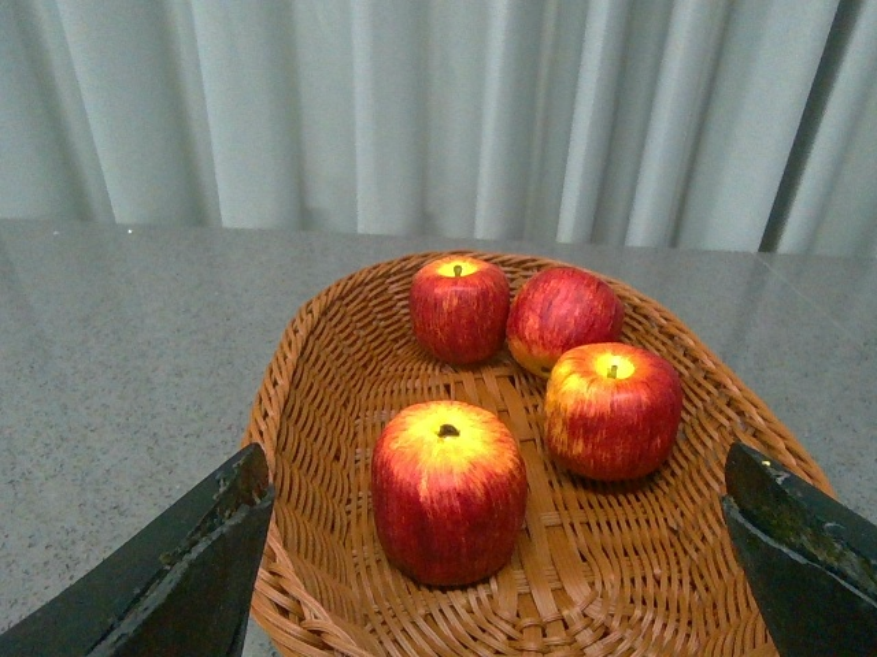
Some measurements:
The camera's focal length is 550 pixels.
Check whether the apples located at (450,490) measures more than 2.9 cm from side to side.
A. Yes B. No
A
Please report the distance between the lens and the apples located at (450,490).
A. 40.9 cm B. 157.1 cm C. 20.9 cm D. 80.2 cm
C
